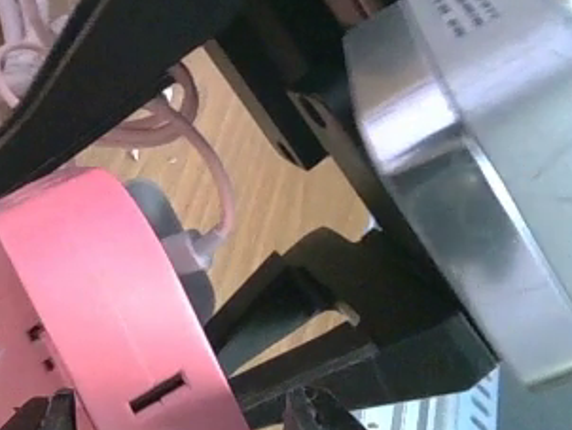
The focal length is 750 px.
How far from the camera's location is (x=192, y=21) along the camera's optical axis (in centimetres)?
12.2

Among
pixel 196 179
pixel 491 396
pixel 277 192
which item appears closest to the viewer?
pixel 196 179

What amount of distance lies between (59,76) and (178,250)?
61 millimetres

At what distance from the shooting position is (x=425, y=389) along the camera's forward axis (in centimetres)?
16.1

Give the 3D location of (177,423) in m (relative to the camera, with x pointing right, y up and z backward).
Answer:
(-0.015, -0.027, -0.098)

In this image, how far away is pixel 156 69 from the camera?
0.411 ft

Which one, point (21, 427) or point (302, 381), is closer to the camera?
point (21, 427)

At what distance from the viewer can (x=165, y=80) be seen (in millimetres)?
128

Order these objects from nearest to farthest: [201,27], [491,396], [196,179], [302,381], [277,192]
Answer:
1. [201,27]
2. [302,381]
3. [196,179]
4. [277,192]
5. [491,396]

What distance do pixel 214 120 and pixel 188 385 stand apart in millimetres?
247

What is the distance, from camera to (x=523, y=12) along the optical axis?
7.9cm

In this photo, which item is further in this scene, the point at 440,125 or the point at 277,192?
the point at 277,192

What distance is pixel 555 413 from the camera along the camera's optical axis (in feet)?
1.69

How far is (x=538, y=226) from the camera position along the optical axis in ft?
0.26

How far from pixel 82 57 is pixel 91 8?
0.038 ft

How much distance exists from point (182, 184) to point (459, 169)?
23.9 centimetres

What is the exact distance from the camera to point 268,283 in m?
0.20

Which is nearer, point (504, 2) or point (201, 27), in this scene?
point (504, 2)

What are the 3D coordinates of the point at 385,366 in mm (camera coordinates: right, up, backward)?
(19, -30, -157)

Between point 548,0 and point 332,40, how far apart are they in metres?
0.07

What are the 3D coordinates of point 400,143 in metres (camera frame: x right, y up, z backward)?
(0.011, 0.007, -0.077)

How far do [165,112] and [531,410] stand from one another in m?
0.40

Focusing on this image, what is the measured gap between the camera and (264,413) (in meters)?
0.16
